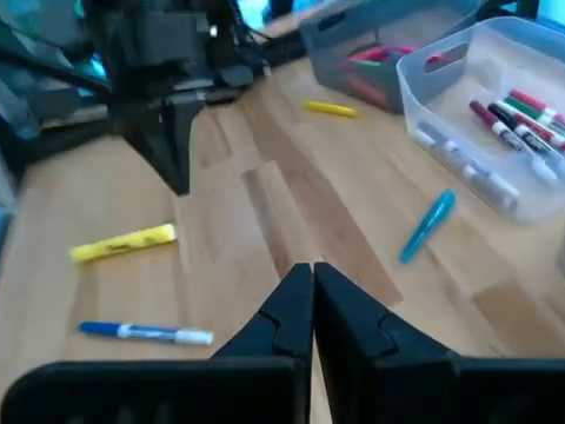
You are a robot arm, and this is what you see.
[request] Tell me how far it is between the point at (x=288, y=232) and the point at (x=143, y=41). Give it in cm. Return JSON.
[reply] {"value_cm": 21.1}
[request] Estimate the distance that separates the point at (x=244, y=313) and the point at (x=166, y=104). Give it in cm. Return JSON.
[reply] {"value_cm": 18.7}
[request] Determine whether the point at (x=244, y=313) or the point at (x=251, y=32) is closer to the camera. Return JSON.
[reply] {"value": "point at (x=244, y=313)"}
[request] what is distance of the point at (x=143, y=41) to the camera
Give it in cm. Return JSON.
[reply] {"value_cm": 25.2}
[request] Find the distance between the point at (x=166, y=104) and the camera. Give it in cm. Return JSON.
[reply] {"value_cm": 30.6}
[request] How far into the scene is the point at (x=496, y=116), counting from the camera in cm? Return JSON.
[reply] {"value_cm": 40.2}
